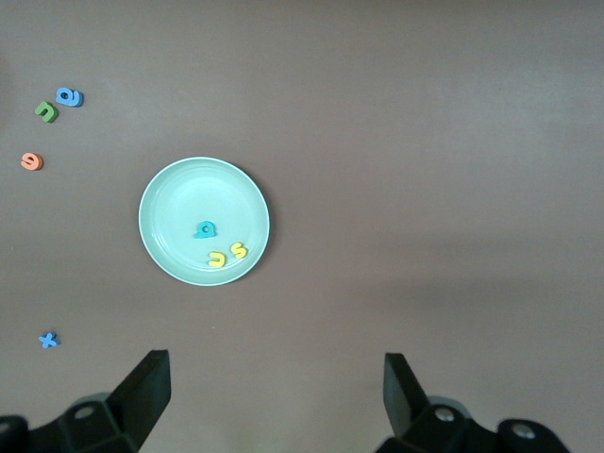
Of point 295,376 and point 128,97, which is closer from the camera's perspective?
point 128,97

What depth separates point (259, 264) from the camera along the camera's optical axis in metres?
0.592

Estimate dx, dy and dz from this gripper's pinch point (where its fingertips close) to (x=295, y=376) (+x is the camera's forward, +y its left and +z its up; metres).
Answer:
(0.466, 0.004, -0.197)

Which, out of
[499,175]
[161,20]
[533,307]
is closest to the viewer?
[161,20]

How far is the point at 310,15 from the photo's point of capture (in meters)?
0.522

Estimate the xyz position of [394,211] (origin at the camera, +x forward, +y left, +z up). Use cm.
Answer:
(57.5, -14.3, 2.5)

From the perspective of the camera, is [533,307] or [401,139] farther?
[533,307]

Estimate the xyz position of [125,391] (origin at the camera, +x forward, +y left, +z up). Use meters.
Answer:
(0.117, 0.058, -0.053)

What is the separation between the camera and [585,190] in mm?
569

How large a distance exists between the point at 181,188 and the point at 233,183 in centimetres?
8.1

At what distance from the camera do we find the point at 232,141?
0.554 meters

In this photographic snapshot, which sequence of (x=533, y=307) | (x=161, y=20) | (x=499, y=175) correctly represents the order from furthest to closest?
1. (x=533, y=307)
2. (x=499, y=175)
3. (x=161, y=20)

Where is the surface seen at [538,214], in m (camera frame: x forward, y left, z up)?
(0.576, -0.372, 0.021)

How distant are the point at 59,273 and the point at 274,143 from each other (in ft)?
1.349

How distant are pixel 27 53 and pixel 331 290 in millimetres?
579

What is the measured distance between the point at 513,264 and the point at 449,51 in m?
0.349

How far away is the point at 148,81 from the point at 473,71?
1.578 feet

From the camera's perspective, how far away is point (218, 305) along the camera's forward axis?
1.986ft

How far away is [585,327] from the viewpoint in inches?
24.11

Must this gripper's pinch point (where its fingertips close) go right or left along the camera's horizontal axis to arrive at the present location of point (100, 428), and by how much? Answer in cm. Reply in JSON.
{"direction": "left", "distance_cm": 4.5}

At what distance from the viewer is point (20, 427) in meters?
0.111

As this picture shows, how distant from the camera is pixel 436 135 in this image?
553mm

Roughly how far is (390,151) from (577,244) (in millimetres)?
343

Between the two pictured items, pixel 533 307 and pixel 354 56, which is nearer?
pixel 354 56

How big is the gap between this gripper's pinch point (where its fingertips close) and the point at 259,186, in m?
0.427

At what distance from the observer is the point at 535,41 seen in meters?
0.528

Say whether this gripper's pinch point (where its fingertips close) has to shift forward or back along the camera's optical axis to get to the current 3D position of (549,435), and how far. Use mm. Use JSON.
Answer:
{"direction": "back", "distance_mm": 69}
